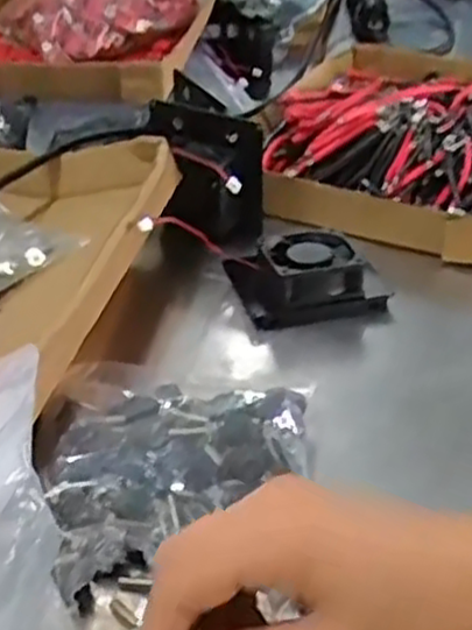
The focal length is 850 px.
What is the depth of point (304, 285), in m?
0.550
